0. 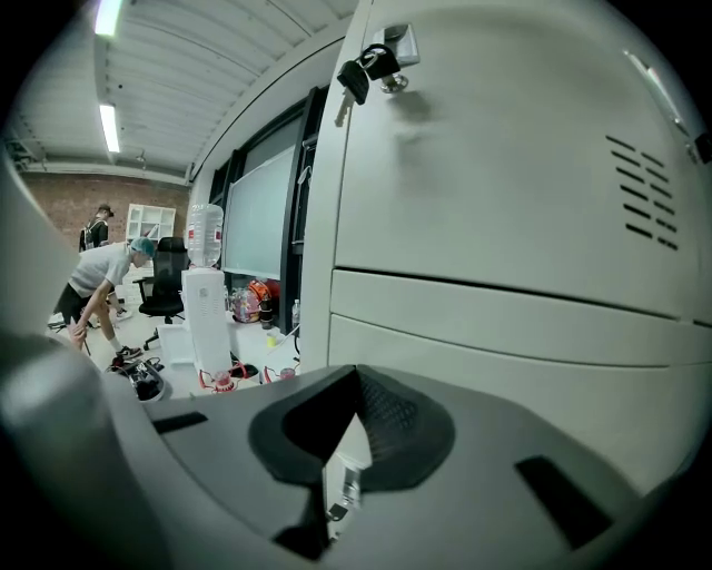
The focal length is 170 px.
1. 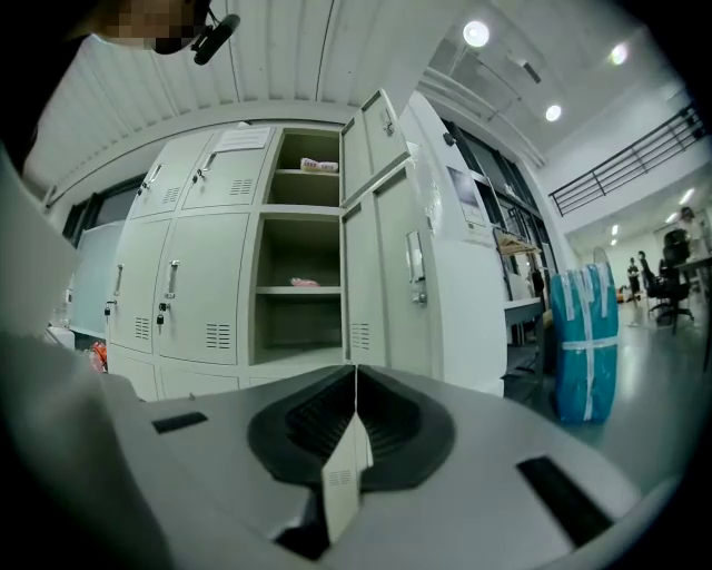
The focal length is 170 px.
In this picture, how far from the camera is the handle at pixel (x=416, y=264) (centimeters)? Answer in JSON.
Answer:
{"answer_cm": 28.2}
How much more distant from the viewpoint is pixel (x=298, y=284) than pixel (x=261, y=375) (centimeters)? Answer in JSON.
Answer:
{"answer_cm": 14.1}
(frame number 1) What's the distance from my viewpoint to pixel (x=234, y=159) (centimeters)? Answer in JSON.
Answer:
{"answer_cm": 44.8}
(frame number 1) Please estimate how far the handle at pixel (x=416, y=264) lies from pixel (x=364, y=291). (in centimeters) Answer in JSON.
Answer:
{"answer_cm": 15.0}
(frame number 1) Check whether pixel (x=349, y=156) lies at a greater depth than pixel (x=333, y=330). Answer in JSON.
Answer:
{"answer": false}
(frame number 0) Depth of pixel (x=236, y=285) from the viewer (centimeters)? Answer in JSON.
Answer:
{"answer_cm": 187.7}
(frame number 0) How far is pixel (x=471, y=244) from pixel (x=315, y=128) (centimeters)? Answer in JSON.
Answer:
{"answer_cm": 168.9}
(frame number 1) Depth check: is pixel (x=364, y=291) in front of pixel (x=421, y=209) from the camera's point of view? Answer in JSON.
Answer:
{"answer": false}
